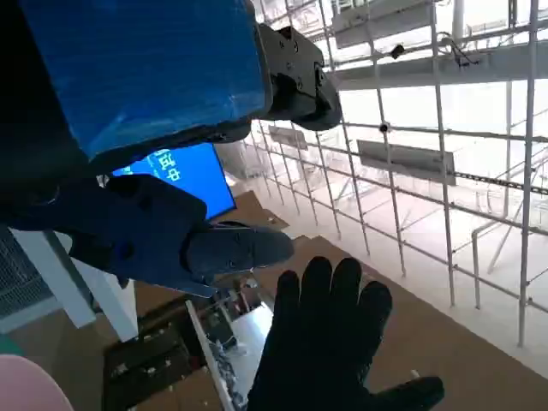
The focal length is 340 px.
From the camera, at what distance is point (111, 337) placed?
9.100 ft

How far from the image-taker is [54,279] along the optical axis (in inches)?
34.85

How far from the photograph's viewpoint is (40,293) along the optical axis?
40.01 inches

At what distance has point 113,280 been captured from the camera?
40.11 inches

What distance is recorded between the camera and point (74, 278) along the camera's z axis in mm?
918

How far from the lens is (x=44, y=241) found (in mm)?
854

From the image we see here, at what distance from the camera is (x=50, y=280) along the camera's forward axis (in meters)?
0.882

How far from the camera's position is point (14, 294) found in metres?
0.998
